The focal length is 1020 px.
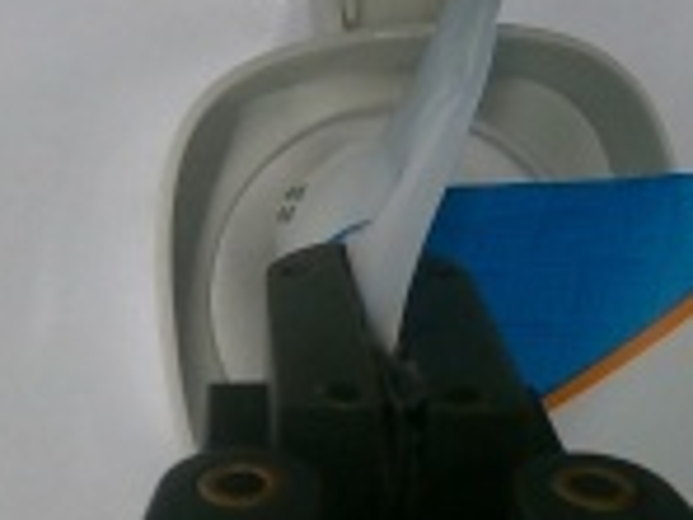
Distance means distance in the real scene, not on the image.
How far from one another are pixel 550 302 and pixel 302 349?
4.2 centimetres

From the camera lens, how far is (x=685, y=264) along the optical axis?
124 millimetres

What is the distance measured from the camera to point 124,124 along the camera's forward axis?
238mm

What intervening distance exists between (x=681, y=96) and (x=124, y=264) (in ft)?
0.47

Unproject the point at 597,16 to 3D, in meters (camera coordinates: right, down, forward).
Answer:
(0.060, -0.059, 0.257)

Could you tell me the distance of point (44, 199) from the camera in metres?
0.23

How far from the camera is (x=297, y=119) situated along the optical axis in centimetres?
14.6

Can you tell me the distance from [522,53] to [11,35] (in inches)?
5.62

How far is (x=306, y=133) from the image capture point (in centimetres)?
15.0

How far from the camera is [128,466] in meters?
0.23

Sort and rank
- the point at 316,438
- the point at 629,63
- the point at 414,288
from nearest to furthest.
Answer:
the point at 316,438 < the point at 414,288 < the point at 629,63

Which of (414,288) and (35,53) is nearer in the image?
(414,288)

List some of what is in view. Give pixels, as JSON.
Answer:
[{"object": "pale wipe", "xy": [451, 86]}]

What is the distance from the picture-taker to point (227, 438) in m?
0.10

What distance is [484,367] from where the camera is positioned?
97 mm

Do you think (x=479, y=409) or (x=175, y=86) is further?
(x=175, y=86)

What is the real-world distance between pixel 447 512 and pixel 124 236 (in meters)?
0.16

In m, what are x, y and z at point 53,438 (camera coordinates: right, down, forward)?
(-0.068, 0.041, 0.230)
